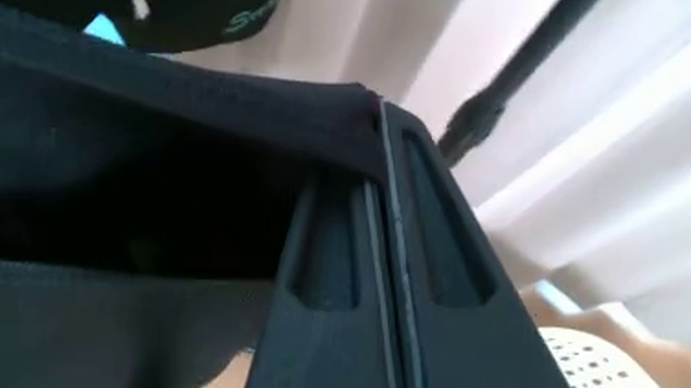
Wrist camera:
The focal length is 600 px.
From the lens, the spot at column 585, row 39 is about 721 mm away.
From the viewpoint of this photo, the spot at column 583, row 256 is 1168 mm away.
Along the camera's viewing axis, the spot at column 647, row 10 is 649 mm out.
By my estimate, the spot at column 581, row 350 is 1041 mm from the camera.
